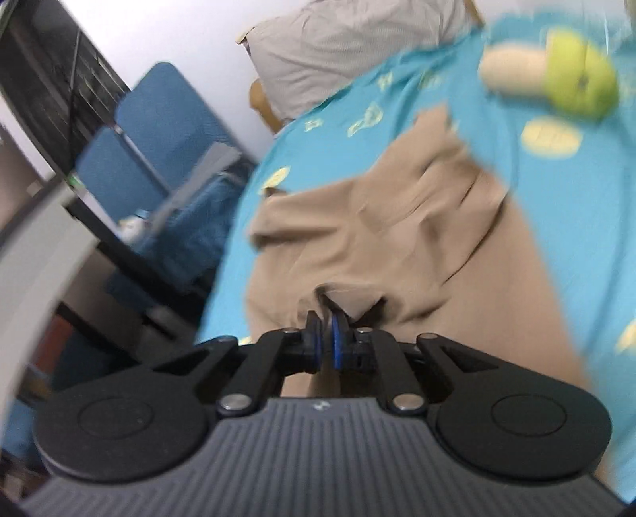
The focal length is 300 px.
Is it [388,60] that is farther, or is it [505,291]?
[388,60]

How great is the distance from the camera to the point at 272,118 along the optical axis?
898 millimetres

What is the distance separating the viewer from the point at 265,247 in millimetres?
287

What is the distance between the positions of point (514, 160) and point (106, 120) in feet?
5.356

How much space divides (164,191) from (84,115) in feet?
2.336

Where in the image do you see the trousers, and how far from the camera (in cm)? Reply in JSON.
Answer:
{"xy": [398, 239], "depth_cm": 17.9}

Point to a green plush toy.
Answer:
(572,80)

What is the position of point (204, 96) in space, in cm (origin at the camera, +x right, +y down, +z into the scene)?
(-46.9, -59.4, 99.3)

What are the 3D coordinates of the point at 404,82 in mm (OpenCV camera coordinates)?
(161, -324, 502)

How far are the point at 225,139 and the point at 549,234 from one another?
1149mm

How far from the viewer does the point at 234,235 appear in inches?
19.72

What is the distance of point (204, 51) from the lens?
34.05 inches

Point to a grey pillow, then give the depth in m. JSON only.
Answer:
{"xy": [350, 48], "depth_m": 0.670}

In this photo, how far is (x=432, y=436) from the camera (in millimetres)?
45

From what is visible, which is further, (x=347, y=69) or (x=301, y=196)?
(x=347, y=69)

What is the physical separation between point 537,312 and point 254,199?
506 mm

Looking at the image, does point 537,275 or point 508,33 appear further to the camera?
point 508,33

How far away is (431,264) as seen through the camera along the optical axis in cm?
16.8

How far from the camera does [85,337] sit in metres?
0.972

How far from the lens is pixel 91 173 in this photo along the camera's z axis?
1.089 meters
